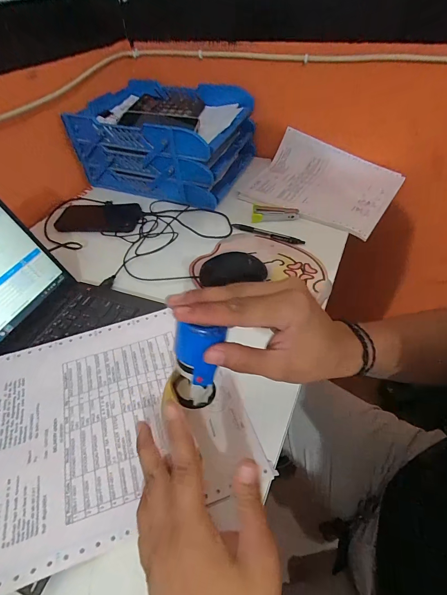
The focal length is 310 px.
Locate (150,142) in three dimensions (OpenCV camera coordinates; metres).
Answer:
(-0.142, -0.303, 0.605)

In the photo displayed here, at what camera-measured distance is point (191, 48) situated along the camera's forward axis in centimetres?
70.8

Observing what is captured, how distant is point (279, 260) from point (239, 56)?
482 mm

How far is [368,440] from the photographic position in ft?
1.741

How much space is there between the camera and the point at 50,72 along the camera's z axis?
789 mm

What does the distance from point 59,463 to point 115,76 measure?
92.6cm

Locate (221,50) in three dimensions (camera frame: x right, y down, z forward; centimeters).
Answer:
(-0.5, -54.4, 68.3)

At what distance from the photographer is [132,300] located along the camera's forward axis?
1.574 ft

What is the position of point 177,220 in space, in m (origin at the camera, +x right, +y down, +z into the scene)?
(-0.091, -0.150, 0.608)

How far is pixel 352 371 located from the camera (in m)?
0.303

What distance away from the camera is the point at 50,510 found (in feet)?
0.941

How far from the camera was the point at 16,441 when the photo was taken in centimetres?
33.1

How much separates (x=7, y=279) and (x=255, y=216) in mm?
433

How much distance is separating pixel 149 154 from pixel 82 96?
0.444 metres

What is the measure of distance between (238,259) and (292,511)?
0.768 meters

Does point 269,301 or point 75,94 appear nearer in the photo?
point 269,301

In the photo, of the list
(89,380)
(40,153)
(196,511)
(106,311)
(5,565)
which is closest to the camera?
(196,511)

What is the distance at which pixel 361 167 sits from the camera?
0.695 metres

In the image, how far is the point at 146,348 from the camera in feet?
1.335

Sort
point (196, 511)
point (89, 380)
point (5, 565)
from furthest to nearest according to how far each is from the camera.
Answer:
point (89, 380), point (5, 565), point (196, 511)

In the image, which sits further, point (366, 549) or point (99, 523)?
point (366, 549)

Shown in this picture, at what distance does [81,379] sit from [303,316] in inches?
11.13
